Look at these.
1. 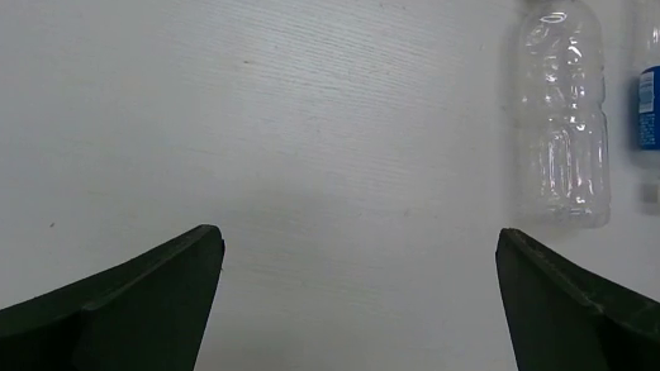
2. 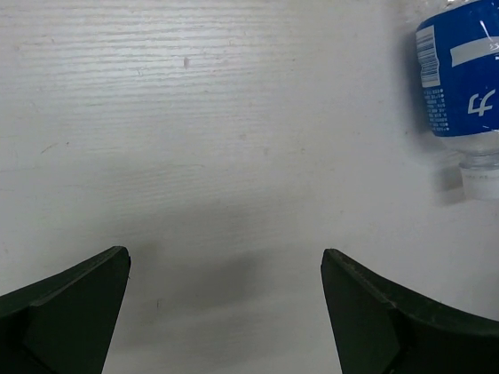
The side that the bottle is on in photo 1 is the right.
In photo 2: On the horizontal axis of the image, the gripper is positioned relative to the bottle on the left.
